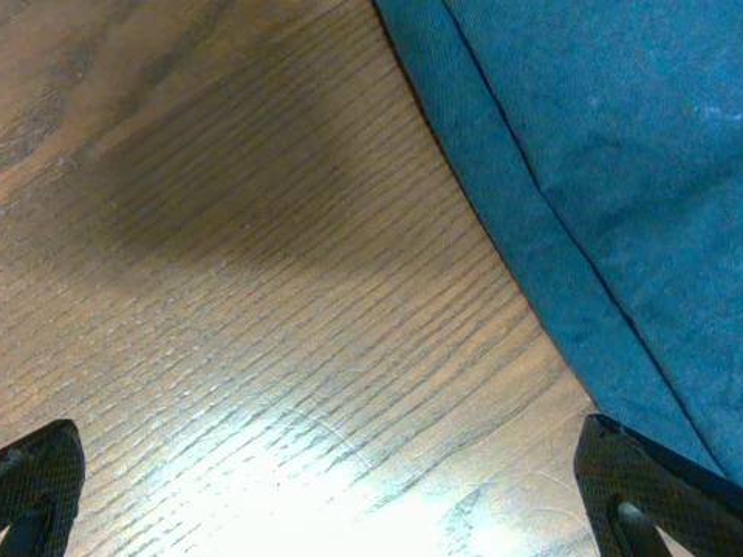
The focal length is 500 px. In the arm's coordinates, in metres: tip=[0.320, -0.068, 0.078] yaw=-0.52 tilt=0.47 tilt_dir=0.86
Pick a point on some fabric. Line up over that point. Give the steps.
Fabric: pixel (627, 113)
Spot straight below the gripper: (301, 380)
Gap right in the image ≈ 0.117 m
Gap up in the image ≈ 0.098 m
Image right, in the arm's axes = (cos(yaw), sin(yaw)) = (cos(-0.52), sin(-0.52)) = (0.868, -0.497)
Image up, in the arm's axes = (-sin(yaw), cos(yaw)) = (0.497, 0.868)
Move = gap right · image right + gap up · image up = 0.117 · (0.868, -0.497) + 0.098 · (0.497, 0.868) = (0.150, 0.027) m
Target = tip + move = (0.320, -0.068) + (0.150, 0.027) = (0.470, -0.041) m
Distance to move = √(0.150² + 0.027²) = 0.152 m
Lined up already (within 0.02 m)? 0.152 ≥ 0.02, so no
